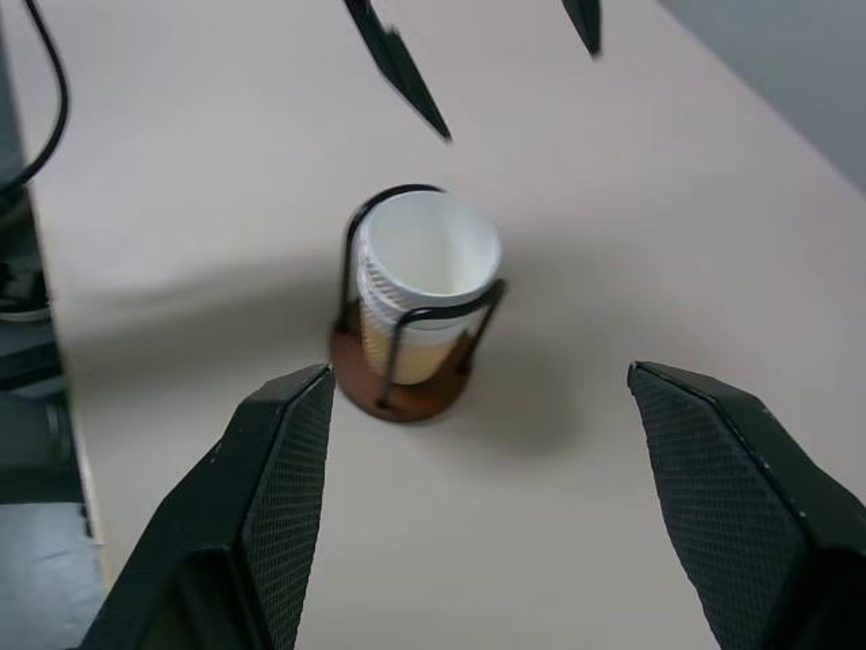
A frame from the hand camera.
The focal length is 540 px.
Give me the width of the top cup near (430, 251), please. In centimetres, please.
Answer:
7.3
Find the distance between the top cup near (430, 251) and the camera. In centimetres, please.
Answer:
29.3
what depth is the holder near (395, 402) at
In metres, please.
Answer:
0.375
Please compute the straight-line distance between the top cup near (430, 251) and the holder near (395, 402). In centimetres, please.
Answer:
12.7
